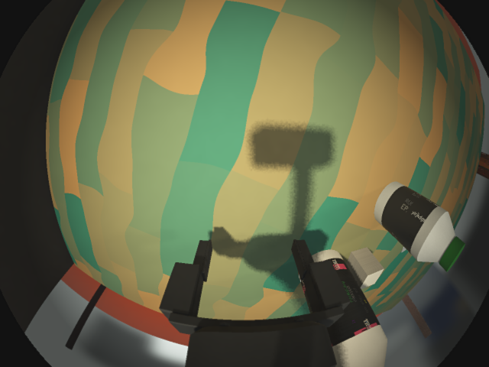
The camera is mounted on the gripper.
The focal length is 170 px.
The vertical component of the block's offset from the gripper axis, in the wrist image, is 5.2 cm down.
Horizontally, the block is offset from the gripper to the right.
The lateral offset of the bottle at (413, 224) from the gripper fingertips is 14.7 cm to the right.
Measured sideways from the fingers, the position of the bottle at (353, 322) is 8.1 cm to the right.
